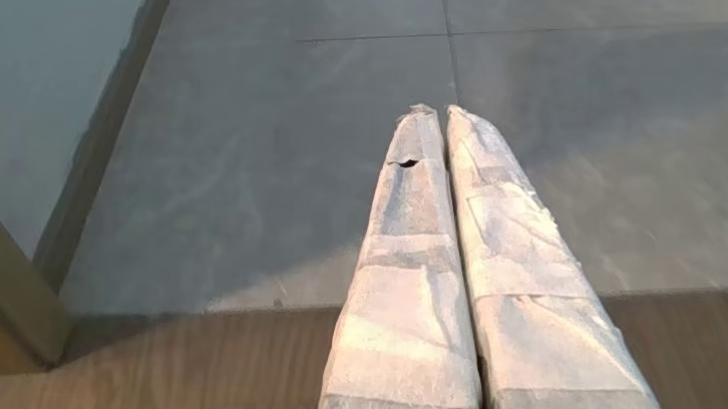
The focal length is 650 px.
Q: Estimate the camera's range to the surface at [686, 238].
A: 92.6 centimeters
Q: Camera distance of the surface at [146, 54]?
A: 127.6 centimeters
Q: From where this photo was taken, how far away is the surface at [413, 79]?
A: 119.7 centimeters
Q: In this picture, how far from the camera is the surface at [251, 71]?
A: 123.8 centimeters
